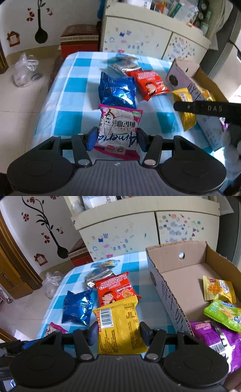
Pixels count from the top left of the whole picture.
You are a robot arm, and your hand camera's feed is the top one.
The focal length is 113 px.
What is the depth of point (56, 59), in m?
0.757
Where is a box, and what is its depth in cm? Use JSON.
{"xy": [180, 70], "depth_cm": 27.5}
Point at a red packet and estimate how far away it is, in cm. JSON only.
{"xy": [150, 84], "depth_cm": 26.8}
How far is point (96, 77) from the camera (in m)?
0.299
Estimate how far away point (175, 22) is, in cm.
30.8
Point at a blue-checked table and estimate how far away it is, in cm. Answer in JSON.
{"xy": [72, 84], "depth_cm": 26.9}
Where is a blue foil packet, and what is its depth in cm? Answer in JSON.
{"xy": [117, 90], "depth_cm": 21.9}
